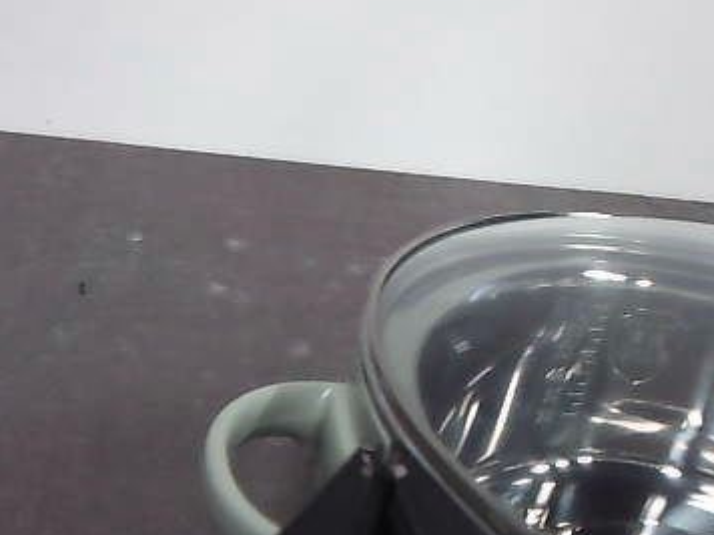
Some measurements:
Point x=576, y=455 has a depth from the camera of 12.8 in.
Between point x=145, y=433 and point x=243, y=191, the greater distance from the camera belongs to point x=243, y=191.
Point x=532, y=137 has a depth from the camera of 33.0 in.
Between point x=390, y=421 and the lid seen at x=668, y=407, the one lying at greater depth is the lid seen at x=668, y=407.
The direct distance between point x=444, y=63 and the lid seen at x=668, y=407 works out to 20.5 in.
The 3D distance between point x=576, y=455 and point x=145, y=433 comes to 7.5 in.
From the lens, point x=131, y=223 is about 24.3 in away.
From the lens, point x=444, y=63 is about 31.2 in away.
